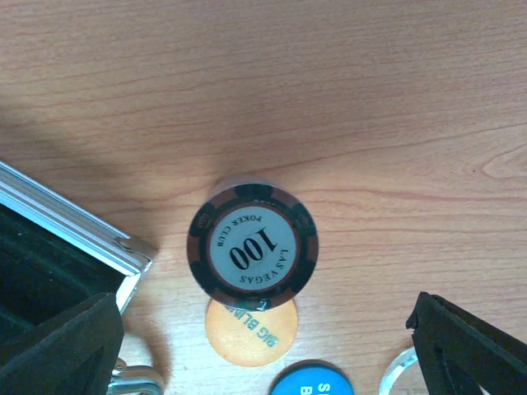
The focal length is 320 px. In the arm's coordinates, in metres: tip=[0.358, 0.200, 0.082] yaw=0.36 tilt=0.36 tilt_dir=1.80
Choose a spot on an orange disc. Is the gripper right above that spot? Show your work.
Orange disc: pixel (248, 337)
Spot straight below the gripper: (267, 305)
Error right in the image: about -0.007 m
Error up in the image: about -0.047 m
Image right, in the arm's axes = (cos(yaw), sin(yaw)) = (cos(0.36), sin(0.36)) = (0.936, 0.352)
Image up, in the arm's axes = (-sin(yaw), cos(yaw)) = (-0.352, 0.936)
Move = error right * image right + error up * image up = -0.007 * (0.936, 0.352) + (-0.047) * (-0.352, 0.936) = (0.010, -0.046) m
New position = tip + move = (0.358, 0.200) + (0.010, -0.046) = (0.368, 0.154) m
Distance to move = sqrt(0.010^2 + (-0.046)^2) = 0.047 m
Lined up (within 0.02 m)? 0.047 >= 0.02, so no
